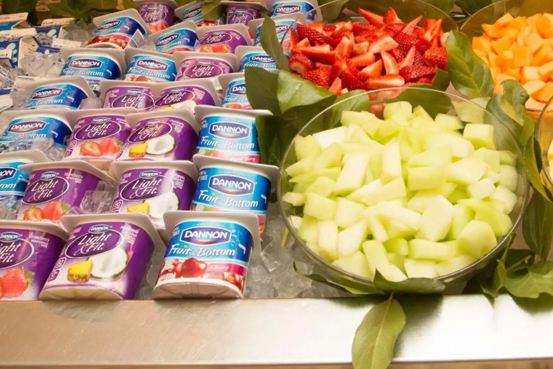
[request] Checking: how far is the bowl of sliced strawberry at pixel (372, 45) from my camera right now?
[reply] 77.3 cm
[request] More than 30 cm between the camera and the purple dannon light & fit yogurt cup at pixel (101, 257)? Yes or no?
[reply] Yes
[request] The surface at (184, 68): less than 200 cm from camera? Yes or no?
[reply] Yes
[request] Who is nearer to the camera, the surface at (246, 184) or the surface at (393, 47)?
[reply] The surface at (246, 184)
